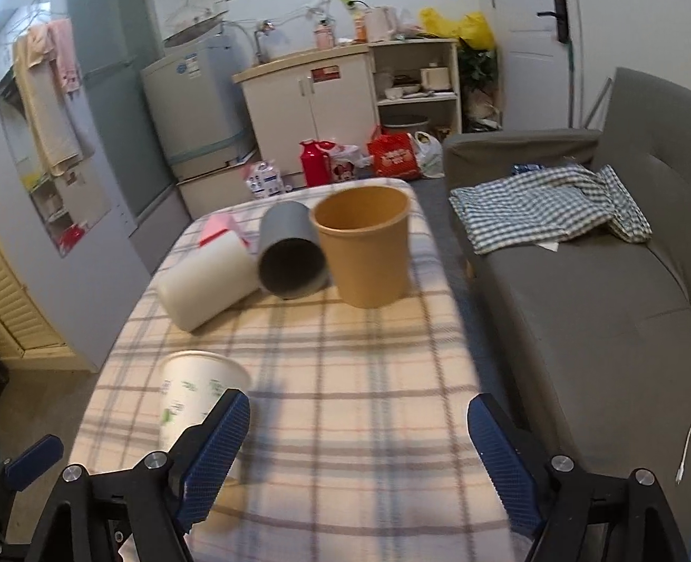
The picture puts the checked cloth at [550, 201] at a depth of sixty-eight centimetres.
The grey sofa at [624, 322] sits forty-three centimetres from the camera.
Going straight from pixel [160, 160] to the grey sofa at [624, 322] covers two hundred twenty-two centimetres.
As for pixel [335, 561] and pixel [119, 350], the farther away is pixel [119, 350].
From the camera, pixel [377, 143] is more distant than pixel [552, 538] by one hundred sixty centimetres.
